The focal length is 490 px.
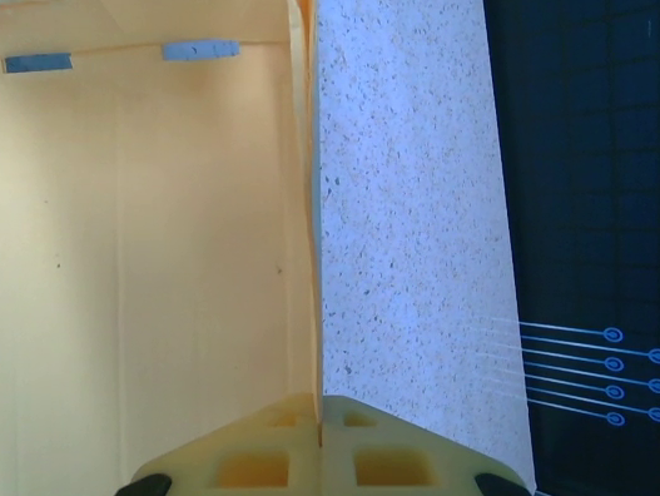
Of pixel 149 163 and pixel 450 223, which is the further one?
pixel 450 223

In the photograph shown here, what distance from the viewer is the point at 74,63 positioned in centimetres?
14.9

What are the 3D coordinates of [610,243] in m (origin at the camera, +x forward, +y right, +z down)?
(0.475, 0.268, -0.004)

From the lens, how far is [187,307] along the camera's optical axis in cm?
16.2

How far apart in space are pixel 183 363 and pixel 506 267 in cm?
40.7

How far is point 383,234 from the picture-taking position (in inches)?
12.24

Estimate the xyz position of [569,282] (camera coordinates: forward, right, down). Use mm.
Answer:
(515, 248, 35)

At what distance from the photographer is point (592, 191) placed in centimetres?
46.4

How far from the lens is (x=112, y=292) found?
160 mm

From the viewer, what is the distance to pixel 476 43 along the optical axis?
0.412 metres

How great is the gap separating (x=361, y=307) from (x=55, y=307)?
0.176 m

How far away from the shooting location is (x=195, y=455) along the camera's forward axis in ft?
0.224

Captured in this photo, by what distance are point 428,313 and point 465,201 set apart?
0.105m

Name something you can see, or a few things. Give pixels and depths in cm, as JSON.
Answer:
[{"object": "paper box", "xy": [113, 246], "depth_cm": 15.9}]

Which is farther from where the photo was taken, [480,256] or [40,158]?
[480,256]

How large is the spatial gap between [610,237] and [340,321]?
330mm

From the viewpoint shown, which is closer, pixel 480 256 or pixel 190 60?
pixel 190 60

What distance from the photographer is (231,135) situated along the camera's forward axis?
0.159 metres
